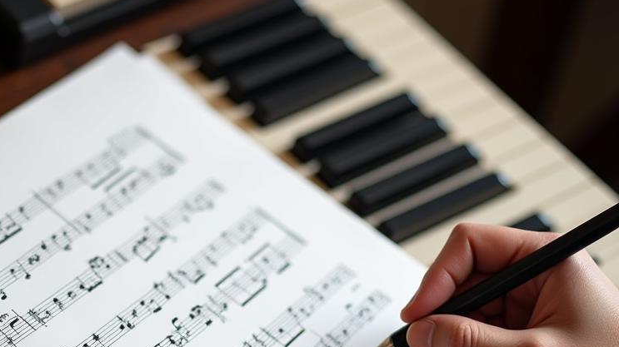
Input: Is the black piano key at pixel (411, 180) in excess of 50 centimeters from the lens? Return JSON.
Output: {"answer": true}
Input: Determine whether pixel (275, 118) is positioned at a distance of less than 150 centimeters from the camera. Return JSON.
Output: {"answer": true}
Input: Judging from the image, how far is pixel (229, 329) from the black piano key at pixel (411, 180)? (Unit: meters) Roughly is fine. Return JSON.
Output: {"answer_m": 0.16}
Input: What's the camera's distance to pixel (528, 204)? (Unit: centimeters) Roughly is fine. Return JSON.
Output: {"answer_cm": 90}
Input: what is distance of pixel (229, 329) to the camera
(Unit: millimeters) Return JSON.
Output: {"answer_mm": 795}
